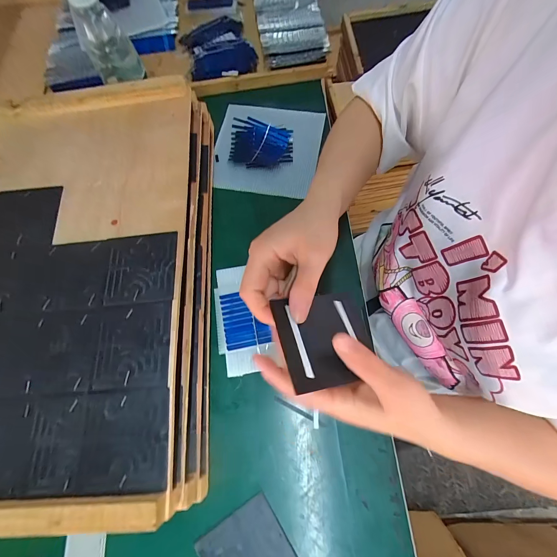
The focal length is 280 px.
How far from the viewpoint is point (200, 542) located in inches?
10.91

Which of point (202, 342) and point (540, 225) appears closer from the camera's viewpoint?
point (540, 225)

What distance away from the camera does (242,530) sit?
27.9cm

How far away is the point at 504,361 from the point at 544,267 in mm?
84

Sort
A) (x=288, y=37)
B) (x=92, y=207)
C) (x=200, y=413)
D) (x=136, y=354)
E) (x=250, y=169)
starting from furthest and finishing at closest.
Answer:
1. (x=288, y=37)
2. (x=250, y=169)
3. (x=92, y=207)
4. (x=200, y=413)
5. (x=136, y=354)

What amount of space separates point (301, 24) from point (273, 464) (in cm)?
64.5

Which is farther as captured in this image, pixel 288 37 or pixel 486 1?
pixel 288 37

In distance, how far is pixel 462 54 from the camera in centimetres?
22.4

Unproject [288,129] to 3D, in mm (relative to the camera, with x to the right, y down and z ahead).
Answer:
(15, -227, 431)

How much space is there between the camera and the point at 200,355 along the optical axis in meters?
0.31

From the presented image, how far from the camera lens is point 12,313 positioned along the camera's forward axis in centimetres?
29.7

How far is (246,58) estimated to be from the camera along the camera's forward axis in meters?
0.47

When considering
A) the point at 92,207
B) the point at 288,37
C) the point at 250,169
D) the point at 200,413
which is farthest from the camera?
the point at 288,37

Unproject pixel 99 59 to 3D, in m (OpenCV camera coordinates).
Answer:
(-0.227, -0.276, 0.358)

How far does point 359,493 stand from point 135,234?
1.184 ft

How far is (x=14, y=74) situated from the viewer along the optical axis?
2.512 ft

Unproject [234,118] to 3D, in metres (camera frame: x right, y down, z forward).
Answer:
(-0.066, -0.241, 0.427)

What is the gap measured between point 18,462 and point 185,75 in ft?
1.85

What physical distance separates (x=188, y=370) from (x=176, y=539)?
163 mm

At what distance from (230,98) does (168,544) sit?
0.59 meters

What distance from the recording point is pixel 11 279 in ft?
1.01

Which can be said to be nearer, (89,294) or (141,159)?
(89,294)

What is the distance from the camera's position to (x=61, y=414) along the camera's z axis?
256mm
